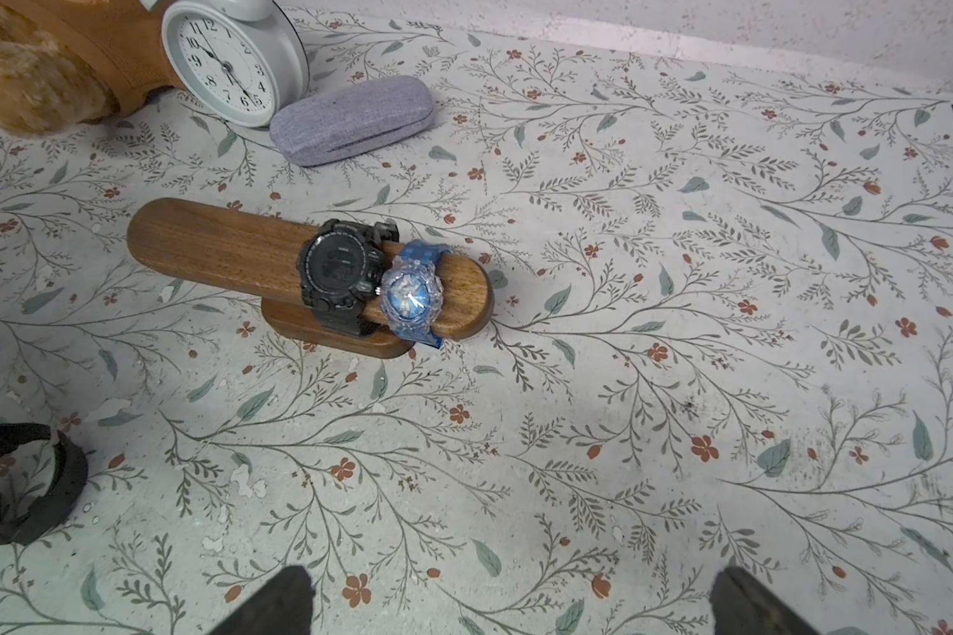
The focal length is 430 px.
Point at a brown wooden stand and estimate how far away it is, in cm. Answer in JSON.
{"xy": [219, 241], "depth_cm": 28.8}
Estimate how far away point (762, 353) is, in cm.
34.3
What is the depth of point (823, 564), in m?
0.277
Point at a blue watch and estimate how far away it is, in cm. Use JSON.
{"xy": [411, 293], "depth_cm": 25.2}
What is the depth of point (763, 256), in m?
0.385
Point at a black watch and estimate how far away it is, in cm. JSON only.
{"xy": [338, 268], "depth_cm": 26.4}
